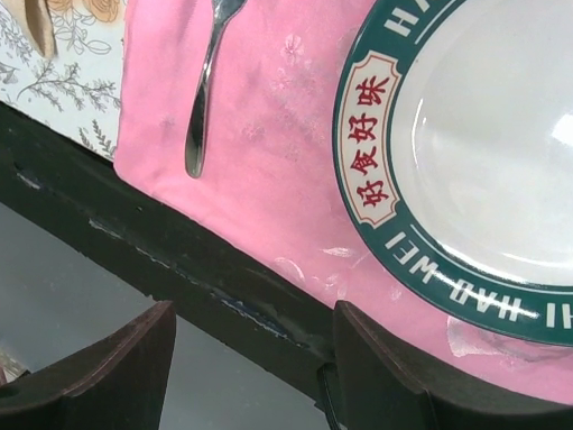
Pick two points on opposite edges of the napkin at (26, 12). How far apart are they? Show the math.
Physical span ≈ 2.3 cm
Opposite edges: (16, 20), (44, 0)
Apparent span = √((44 - 16)² + (20 - 0)²) = 34 px
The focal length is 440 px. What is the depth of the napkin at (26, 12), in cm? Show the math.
Depth = focal length · physical span / apparent span = 440 · 2.3 / 34 = 29.8 cm
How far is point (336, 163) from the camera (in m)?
0.223
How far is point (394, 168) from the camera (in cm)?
22.6
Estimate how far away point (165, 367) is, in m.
0.133
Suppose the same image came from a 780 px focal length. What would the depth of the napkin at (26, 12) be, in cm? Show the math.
Depth = focal length · physical span / apparent span = 780 · 2.3 / 34 = 52.8 cm
